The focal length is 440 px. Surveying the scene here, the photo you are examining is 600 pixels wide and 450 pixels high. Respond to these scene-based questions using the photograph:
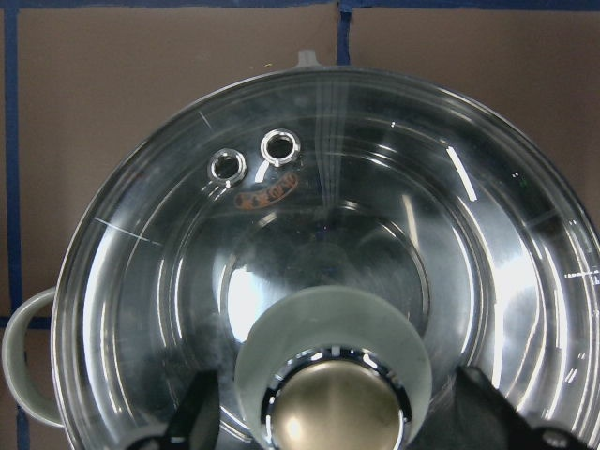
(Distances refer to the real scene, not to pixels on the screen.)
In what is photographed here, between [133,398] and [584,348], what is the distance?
20.8 centimetres

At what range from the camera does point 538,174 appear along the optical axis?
0.183m

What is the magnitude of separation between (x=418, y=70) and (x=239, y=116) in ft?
0.557

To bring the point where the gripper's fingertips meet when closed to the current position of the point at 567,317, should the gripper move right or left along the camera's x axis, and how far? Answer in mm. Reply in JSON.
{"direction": "right", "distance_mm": 106}

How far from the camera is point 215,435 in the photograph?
14.1 cm

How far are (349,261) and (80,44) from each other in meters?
0.247

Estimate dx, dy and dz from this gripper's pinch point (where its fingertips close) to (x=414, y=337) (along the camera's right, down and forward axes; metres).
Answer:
(0.027, -0.019, -0.010)

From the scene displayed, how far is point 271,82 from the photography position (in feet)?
0.611

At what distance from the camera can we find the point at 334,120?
208 mm

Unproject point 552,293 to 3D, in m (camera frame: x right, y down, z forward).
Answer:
(0.113, 0.031, 0.196)

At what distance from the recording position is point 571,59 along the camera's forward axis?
0.306 metres

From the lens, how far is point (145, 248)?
21.1cm

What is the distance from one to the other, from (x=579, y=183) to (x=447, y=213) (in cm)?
13.7

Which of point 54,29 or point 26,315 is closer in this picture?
point 26,315

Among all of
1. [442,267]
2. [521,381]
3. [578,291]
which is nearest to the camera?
[578,291]

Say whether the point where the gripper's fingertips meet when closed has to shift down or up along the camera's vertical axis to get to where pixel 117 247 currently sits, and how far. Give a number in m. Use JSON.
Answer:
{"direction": "up", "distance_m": 0.047}

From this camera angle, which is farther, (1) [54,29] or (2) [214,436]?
(1) [54,29]

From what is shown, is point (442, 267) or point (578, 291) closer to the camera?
point (578, 291)

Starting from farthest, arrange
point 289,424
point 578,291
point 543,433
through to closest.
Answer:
point 578,291, point 289,424, point 543,433

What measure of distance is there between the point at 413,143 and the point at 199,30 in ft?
0.626

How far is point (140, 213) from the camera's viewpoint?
0.199m

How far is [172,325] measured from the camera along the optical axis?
239 millimetres

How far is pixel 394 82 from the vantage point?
0.613ft

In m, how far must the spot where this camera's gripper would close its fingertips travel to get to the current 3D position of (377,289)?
0.122

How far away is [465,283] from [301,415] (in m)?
0.159

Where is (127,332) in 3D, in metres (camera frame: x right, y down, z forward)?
(-0.085, 0.052, 0.211)

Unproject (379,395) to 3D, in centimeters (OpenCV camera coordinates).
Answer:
(2.2, 4.9, 12.5)
